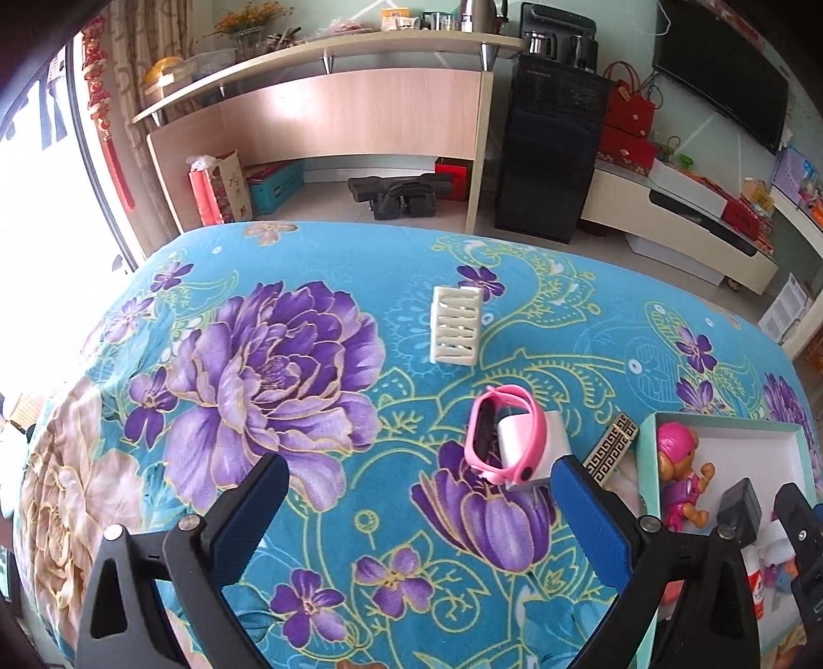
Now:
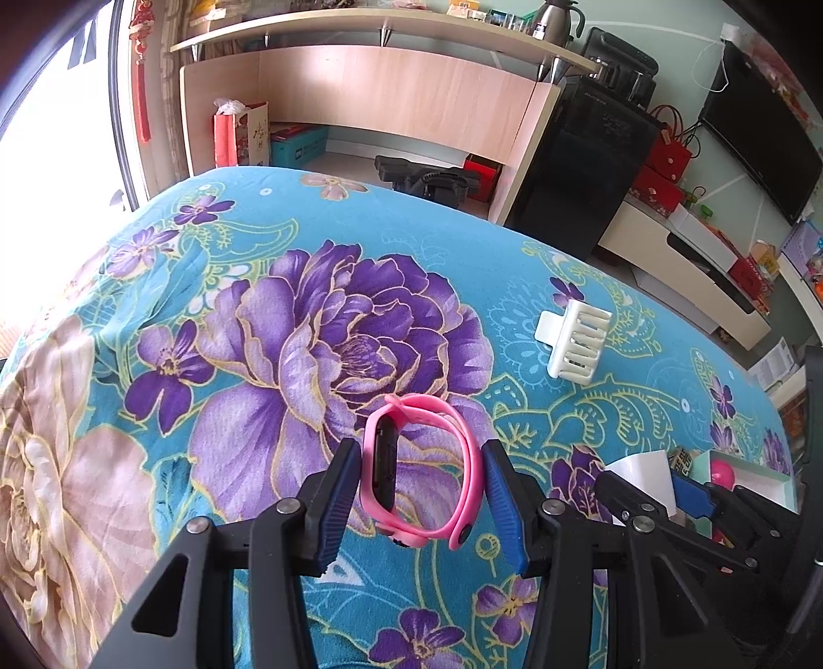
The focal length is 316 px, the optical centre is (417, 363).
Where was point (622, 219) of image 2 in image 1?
[599, 187]
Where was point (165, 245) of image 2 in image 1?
[145, 311]
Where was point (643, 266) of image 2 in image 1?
[631, 230]
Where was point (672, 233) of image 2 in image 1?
[653, 190]
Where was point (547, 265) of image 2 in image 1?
[456, 255]
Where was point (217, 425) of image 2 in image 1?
[180, 437]
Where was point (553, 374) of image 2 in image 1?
[435, 361]
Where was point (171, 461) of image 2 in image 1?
[153, 467]
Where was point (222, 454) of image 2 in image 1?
[183, 457]
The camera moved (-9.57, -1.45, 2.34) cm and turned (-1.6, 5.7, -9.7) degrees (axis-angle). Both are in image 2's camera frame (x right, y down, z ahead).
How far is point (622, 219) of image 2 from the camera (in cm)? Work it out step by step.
In image 1: (599, 187)
Lens distortion: too large to triangulate
Depth by eye ≈ 93.8 cm
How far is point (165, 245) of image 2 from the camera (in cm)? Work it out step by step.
In image 1: (145, 311)
Lens distortion: too large to triangulate
Depth by eye ≈ 20.2 cm
